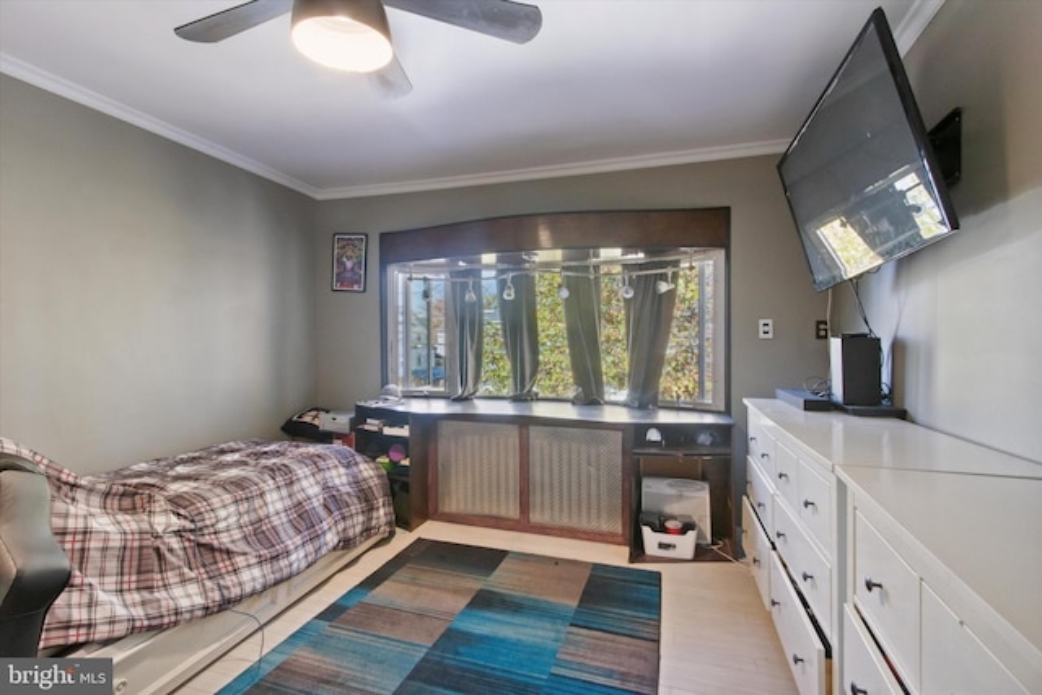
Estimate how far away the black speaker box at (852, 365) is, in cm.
181.0
